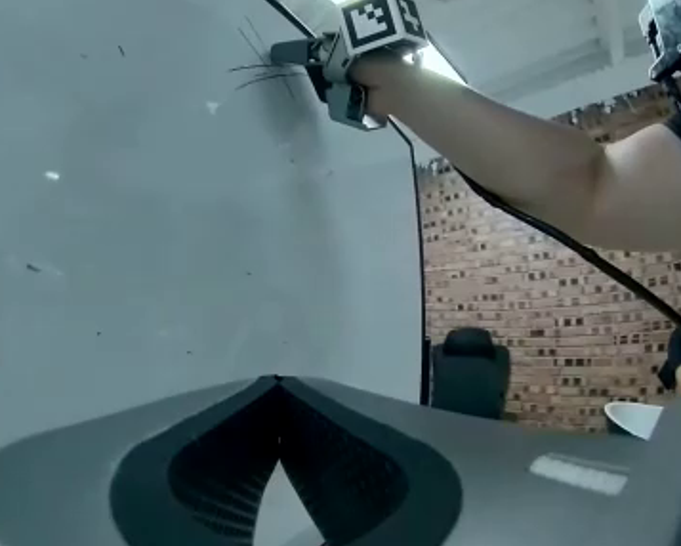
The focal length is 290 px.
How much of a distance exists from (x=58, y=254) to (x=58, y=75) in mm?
147

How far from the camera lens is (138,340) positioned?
0.193 metres

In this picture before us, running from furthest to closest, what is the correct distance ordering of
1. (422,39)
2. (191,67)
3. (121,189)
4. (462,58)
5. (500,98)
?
1. (500,98)
2. (462,58)
3. (422,39)
4. (191,67)
5. (121,189)

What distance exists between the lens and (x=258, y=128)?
312mm

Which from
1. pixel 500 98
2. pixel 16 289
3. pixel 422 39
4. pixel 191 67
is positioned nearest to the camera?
pixel 16 289

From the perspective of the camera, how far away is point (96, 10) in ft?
0.448

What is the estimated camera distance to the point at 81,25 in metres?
0.129

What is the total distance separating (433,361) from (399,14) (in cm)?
212.2

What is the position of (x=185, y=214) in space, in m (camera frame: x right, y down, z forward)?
(-0.139, -0.052, 0.232)

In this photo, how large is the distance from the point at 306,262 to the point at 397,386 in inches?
15.72

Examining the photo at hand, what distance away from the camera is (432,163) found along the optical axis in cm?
240.0

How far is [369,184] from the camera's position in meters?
0.559

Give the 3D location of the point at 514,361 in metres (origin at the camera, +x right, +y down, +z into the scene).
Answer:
(1.179, 0.606, 1.866)

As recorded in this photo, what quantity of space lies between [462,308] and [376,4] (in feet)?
7.131

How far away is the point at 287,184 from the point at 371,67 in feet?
0.570

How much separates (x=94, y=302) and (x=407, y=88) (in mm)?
364

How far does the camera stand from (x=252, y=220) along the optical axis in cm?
30.1

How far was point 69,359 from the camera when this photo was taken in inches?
5.78

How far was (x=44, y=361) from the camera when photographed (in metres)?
0.132

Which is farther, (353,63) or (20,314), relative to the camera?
(353,63)

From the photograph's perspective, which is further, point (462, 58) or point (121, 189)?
point (462, 58)

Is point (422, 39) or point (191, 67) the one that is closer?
point (191, 67)

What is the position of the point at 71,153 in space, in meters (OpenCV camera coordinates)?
(-0.196, -0.086, 0.144)
